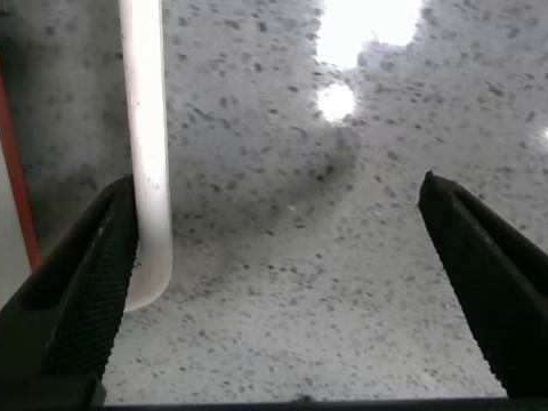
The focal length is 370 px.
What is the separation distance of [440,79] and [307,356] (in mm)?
151

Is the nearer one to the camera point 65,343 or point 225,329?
point 65,343

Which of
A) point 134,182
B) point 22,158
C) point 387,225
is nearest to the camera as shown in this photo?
point 134,182

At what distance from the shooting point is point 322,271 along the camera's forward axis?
0.591ft

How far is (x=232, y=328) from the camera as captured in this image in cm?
18.5

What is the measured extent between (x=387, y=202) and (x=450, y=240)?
67 mm

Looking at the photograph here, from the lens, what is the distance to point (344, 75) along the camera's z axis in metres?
0.144

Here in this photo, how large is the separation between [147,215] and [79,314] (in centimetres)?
4.5

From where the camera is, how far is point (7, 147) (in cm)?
11.7

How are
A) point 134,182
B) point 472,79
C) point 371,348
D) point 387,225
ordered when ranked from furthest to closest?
point 371,348 > point 387,225 > point 472,79 > point 134,182

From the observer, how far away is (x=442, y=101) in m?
0.156

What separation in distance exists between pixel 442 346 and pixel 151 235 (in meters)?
0.185

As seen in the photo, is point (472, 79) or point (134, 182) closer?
point (134, 182)

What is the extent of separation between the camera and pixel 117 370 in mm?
182

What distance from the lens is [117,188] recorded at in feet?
0.349

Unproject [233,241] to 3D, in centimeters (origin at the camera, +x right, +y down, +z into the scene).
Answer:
(-1.8, 1.6, 16.4)

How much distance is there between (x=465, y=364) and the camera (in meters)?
0.228

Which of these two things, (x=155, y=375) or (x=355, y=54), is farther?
(x=155, y=375)

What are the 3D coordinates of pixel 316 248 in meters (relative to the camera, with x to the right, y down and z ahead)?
(0.020, 0.020, 0.174)

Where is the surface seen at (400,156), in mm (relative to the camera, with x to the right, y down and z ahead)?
(54, -21, 163)

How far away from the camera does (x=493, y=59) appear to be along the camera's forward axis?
0.153m

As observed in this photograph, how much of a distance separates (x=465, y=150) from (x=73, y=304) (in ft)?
0.537

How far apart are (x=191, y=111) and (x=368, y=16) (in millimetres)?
74
